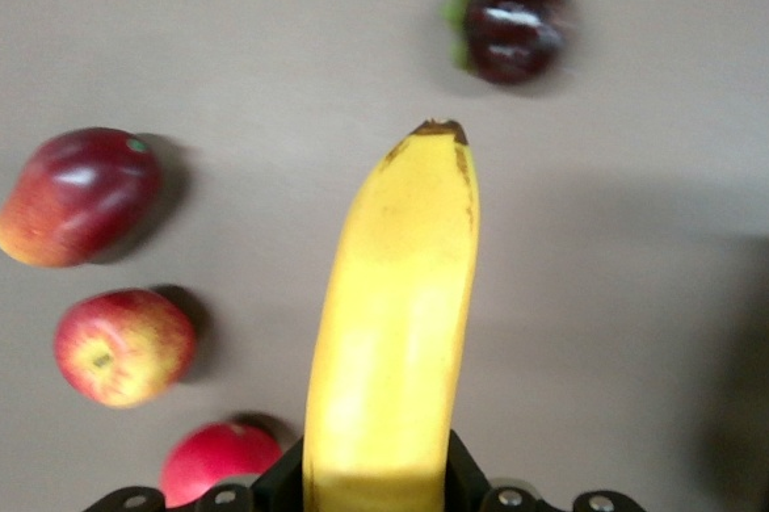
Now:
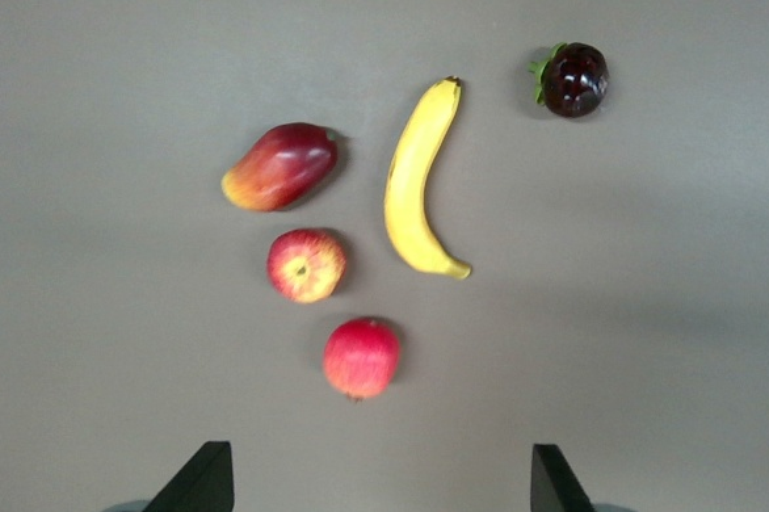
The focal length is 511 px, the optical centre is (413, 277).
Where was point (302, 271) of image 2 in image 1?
[104, 360]
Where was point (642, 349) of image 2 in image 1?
[665, 451]
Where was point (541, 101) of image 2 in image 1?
[465, 65]
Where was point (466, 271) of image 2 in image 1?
hidden
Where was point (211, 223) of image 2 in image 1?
[15, 286]
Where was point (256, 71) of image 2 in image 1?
[46, 58]
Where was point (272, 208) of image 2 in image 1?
[68, 260]
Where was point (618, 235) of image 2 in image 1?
[612, 273]
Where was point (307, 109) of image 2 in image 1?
[124, 110]
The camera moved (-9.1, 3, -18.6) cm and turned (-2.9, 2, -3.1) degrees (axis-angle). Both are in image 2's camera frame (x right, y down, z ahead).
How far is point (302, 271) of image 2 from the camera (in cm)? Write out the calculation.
In image 1: (104, 360)
Lens distortion: small
Corrected for the turn = (104, 360) rotated by (2.9, -2, 3.1) degrees = (78, 318)
Shift in x = 78 - 302 = -224 px
Pixels from centre = 78 - 413 = -335 px
Depth = (focal length * move right - pixels from centre * move ahead) / shift = (511 * (-9.1) - (-335) * (-18.6)) / (-224) = (-4650.1 - 6231) / (-224) = -10881.1 / (-224) = 48.6 cm
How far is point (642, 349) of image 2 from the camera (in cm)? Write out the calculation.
In image 1: (665, 451)
Lens distortion: small
Corrected for the turn = (665, 451) rotated by (2.9, -2, 3.1) degrees = (631, 432)
Shift in y = 432 - 349 = 83 px
Pixels from centre = 432 - 277 = 155 px
Depth = (focal length * move down - pixels from centre * move ahead) / shift = (511 * 3 - 155 * (-18.6)) / 83 = (1533 - (-2883)) / 83 = 4416 / 83 = 53.2 cm
